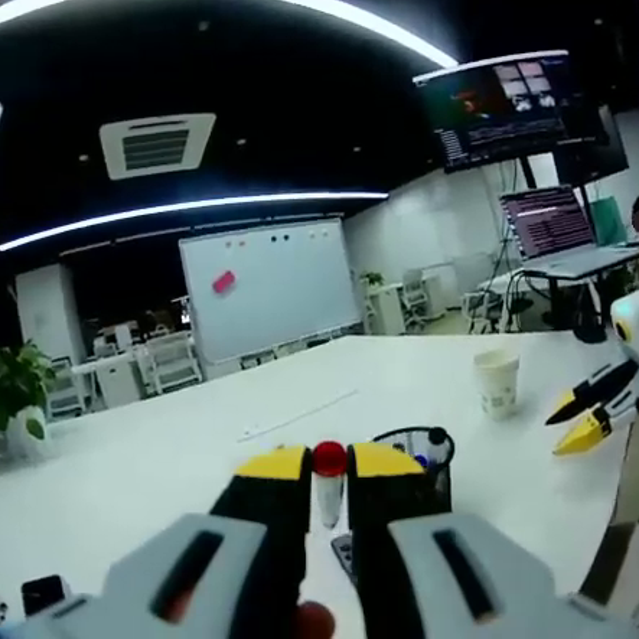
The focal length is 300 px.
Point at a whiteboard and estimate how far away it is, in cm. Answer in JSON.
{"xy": [290, 293], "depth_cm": 152.3}
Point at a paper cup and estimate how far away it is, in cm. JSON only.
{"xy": [505, 365], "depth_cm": 36.0}
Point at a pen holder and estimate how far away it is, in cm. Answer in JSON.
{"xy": [419, 436], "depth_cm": 26.8}
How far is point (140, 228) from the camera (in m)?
4.57
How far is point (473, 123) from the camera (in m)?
0.75
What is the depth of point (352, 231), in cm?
676.4
